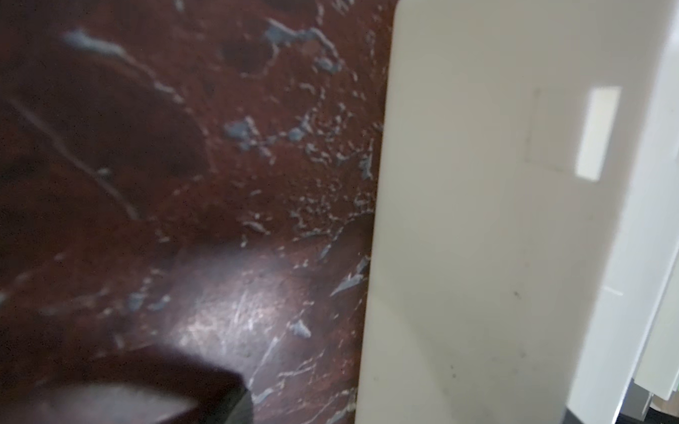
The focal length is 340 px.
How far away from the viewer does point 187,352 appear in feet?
0.291

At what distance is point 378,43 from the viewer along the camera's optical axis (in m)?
0.092

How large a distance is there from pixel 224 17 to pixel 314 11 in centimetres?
2.1

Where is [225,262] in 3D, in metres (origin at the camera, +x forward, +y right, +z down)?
(0.087, -0.027, 0.011)

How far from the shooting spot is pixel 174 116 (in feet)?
0.237

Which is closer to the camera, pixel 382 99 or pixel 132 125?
pixel 132 125

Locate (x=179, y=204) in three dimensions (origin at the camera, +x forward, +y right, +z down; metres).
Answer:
(0.078, -0.033, -0.002)

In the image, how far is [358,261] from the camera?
111mm

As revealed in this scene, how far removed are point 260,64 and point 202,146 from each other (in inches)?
0.83

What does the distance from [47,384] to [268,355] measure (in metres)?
0.046

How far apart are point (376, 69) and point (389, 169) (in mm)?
27

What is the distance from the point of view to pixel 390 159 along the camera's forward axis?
0.096m

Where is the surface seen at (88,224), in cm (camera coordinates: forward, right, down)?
(7.0, -4.6, 0.2)

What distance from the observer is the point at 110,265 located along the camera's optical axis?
0.074 meters

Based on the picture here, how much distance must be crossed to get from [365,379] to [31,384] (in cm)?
8.8

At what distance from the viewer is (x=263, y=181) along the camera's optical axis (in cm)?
8.6

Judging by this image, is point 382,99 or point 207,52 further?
point 382,99

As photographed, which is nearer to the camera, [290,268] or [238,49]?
[238,49]

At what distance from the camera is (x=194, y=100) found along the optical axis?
73mm

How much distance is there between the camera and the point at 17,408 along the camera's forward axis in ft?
0.241

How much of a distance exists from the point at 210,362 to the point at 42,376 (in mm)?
31
